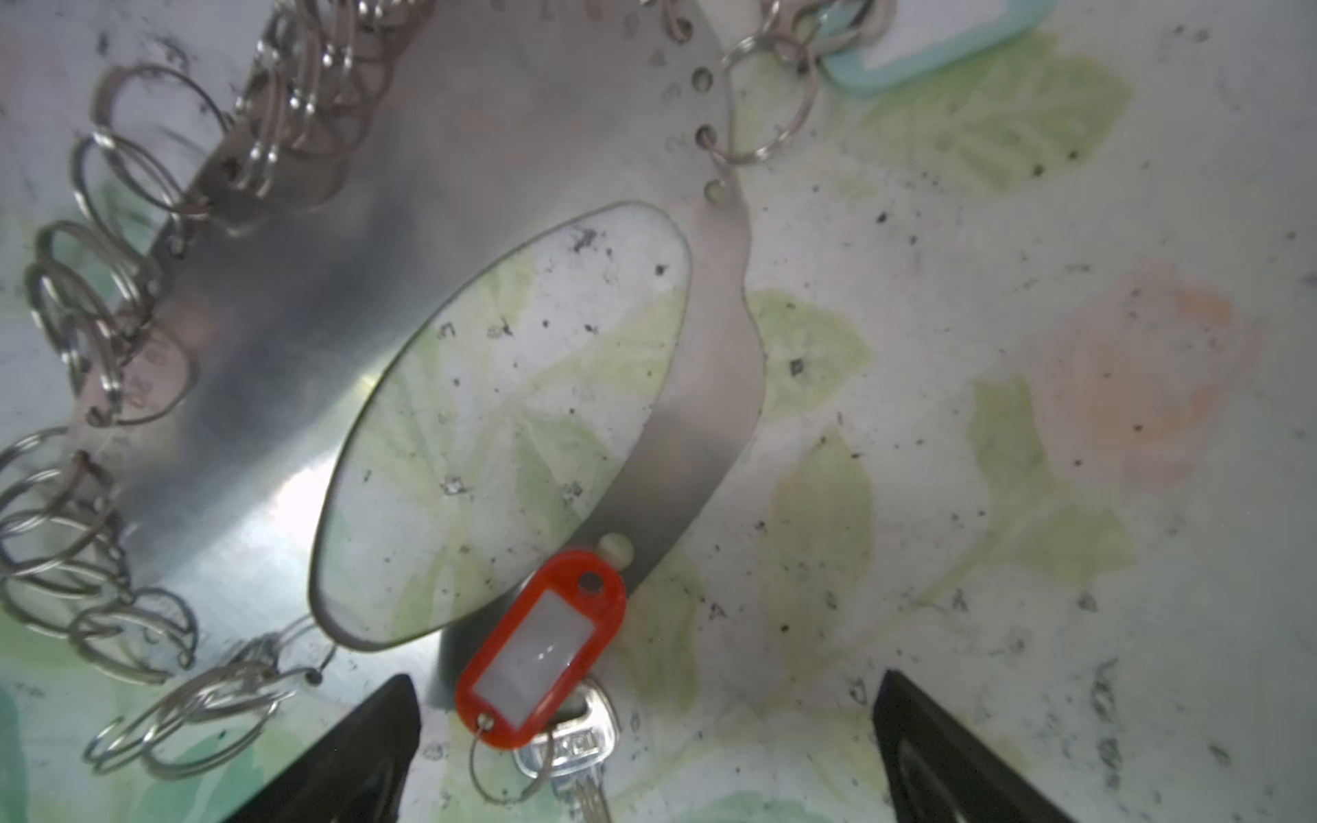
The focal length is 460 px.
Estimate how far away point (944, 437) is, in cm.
10.2
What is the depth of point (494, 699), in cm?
10.3
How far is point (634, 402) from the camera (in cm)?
10.1
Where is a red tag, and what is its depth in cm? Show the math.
Location: (542, 649)
Endpoints: (490, 720), (605, 562)
Size in pixels = sqrt((605 - 490)^2 + (720 - 562)^2) = 195 px
Real size ≈ 4.2 cm
Depth = focal length * real size / size in pixels = 460 * 4.2 / 195 = 9.9 cm
